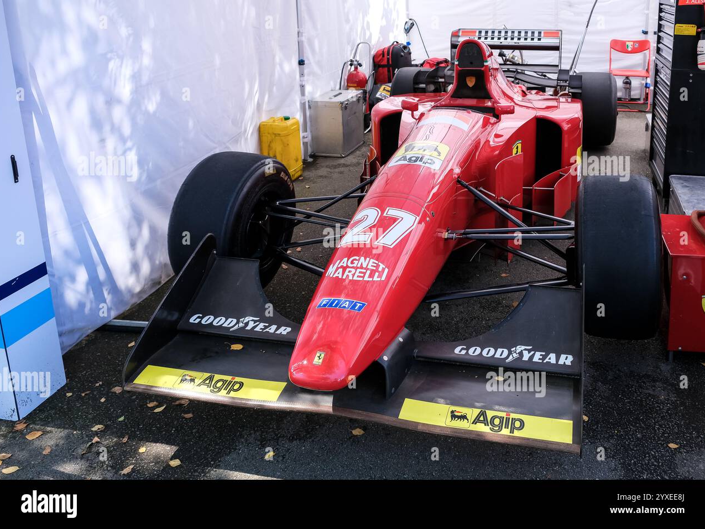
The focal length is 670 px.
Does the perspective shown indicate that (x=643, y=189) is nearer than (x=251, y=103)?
Yes

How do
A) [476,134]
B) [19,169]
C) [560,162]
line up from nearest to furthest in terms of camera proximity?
[19,169]
[476,134]
[560,162]

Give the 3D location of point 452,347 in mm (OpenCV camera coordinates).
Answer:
(424, 353, 2830)

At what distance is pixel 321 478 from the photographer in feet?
9.02

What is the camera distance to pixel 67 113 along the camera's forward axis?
12.0 ft

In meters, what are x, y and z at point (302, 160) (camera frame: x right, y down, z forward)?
(-0.55, -1.14, 7.34)

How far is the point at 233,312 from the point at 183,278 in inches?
11.5

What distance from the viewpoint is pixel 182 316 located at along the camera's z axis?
319 centimetres

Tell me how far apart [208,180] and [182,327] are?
0.93 meters

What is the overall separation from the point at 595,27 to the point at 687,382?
27.2ft

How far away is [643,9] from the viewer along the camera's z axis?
9834 millimetres

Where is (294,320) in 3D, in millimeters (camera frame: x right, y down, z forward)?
(-348, 333, 4004)

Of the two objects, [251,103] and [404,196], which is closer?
[404,196]

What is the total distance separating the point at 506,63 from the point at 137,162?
4.82 metres

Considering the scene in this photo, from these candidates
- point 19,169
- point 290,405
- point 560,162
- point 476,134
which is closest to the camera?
point 290,405

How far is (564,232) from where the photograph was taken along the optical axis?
4.01 meters

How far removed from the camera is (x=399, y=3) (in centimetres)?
1117

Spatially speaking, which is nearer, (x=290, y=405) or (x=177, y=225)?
(x=290, y=405)

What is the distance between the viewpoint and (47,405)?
131 inches

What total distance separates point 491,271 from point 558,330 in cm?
178

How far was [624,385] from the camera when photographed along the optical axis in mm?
3271

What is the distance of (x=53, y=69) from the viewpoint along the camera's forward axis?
3506mm

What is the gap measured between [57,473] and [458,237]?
2153 millimetres
